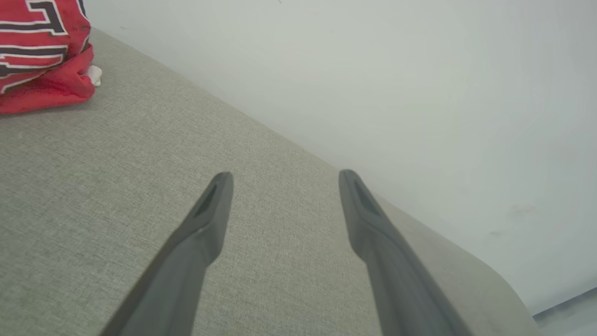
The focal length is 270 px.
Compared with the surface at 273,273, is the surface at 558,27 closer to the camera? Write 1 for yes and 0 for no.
0
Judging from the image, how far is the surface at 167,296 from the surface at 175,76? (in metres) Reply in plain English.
approx 0.428 m
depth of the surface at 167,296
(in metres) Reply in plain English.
Close to 0.061 m.
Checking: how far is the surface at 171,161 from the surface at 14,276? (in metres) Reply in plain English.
They're about 0.149 m apart.
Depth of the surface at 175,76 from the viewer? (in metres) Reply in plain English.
Estimated at 0.416 m.
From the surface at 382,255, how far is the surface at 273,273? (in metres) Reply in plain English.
Estimated: 0.201 m.
